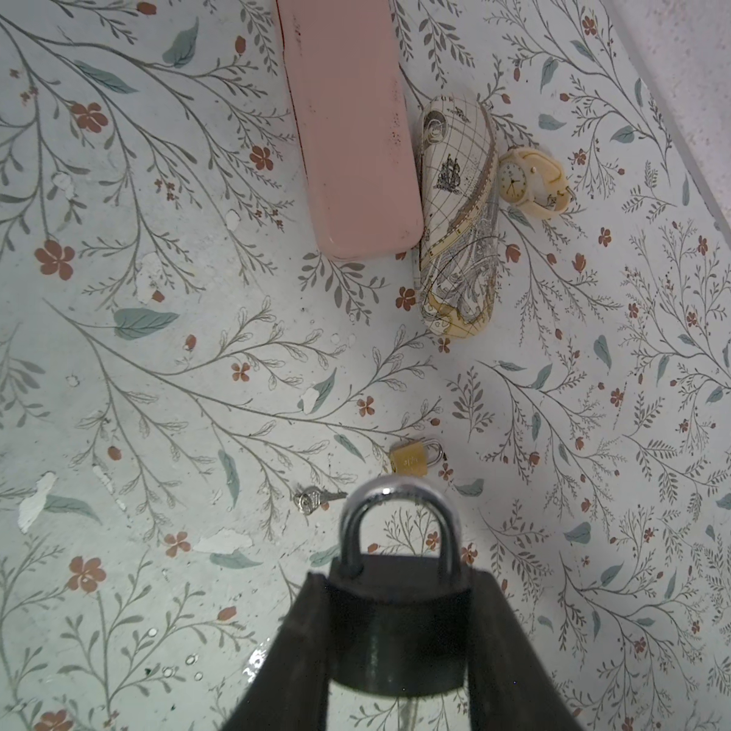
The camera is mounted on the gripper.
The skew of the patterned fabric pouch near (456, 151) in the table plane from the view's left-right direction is 90 deg.
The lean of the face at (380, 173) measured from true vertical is 87 deg.
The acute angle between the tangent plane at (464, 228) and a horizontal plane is 2 deg.
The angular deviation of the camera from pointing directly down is 18 deg.
